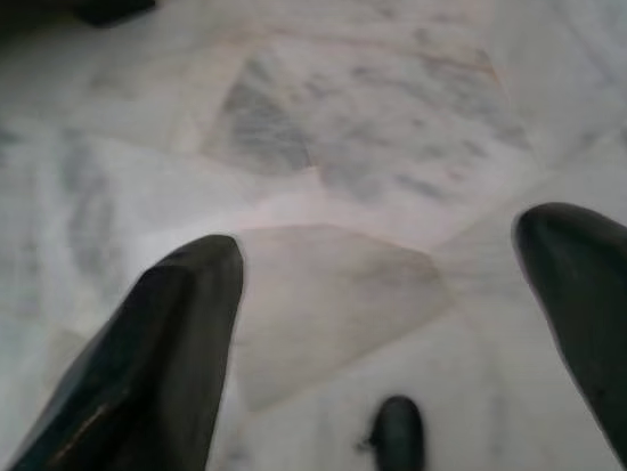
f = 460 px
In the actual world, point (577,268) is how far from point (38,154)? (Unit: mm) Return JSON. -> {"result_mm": 952}
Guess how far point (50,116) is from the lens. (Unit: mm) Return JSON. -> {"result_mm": 850}
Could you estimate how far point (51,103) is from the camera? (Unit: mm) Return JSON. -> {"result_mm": 853}
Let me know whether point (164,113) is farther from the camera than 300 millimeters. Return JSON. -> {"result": true}
